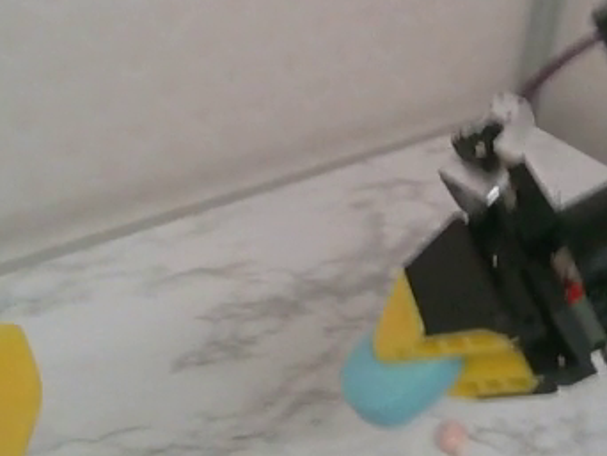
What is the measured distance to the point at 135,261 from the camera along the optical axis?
24.68 inches

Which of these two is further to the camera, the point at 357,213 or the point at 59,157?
the point at 357,213

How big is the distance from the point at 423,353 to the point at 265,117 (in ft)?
1.512

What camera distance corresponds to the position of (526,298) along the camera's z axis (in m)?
0.279

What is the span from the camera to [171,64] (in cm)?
62.7

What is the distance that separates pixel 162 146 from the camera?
67.2 centimetres

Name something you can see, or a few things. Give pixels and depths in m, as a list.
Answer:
- peach earbud (453, 437): 0.474 m

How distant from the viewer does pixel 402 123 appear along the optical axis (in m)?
0.845

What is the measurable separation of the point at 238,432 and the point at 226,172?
317 mm

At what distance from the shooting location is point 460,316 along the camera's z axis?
0.287 metres

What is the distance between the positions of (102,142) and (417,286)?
0.415 meters

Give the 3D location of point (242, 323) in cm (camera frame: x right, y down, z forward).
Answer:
(-4.7, 7.4, 56.9)

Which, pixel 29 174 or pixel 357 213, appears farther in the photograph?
pixel 357 213

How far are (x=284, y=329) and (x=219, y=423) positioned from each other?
0.323 ft

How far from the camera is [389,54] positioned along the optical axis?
0.769m

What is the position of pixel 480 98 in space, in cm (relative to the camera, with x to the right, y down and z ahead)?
(23.9, -17.5, 90.6)

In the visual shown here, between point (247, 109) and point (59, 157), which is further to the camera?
point (247, 109)

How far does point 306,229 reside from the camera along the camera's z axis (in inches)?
26.41
